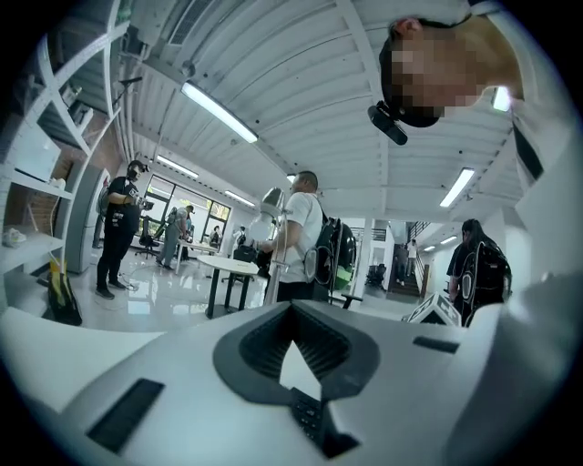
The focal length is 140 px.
### How far away from the viewer does point (299, 144) sit (metres)?
2.22 m

### Would you say point (254, 205) sits under 2 m away from the camera? Yes or no?
no

### Say how far point (299, 144) is from point (254, 205). (in metres)
3.12 m

### Which one is closer to the lens, point (369, 164) or point (376, 206), in this image?
point (369, 164)

### what depth is point (323, 123) at
(in metres)
1.68 m

### Between point (346, 138) and point (317, 277), which is further from where the shot was taken?
point (346, 138)

